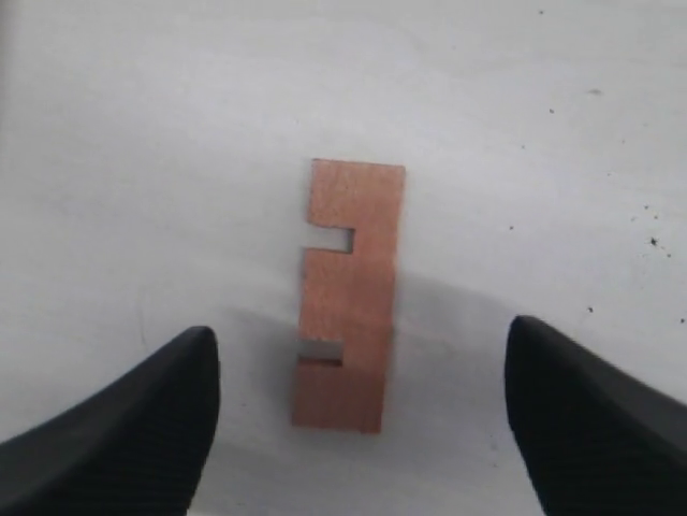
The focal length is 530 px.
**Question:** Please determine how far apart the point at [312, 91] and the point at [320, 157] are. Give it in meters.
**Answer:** The distance is about 0.018 meters.

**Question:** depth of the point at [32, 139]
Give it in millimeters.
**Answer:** The camera is 147 millimeters from the point at [32, 139].

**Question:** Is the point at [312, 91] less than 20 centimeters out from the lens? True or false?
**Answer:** true

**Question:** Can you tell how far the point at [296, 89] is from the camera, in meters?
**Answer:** Roughly 0.145 meters from the viewpoint.

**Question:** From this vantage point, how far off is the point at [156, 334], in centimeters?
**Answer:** Around 15.1 centimeters.

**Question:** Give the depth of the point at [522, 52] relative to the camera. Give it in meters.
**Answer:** Its depth is about 0.144 meters.

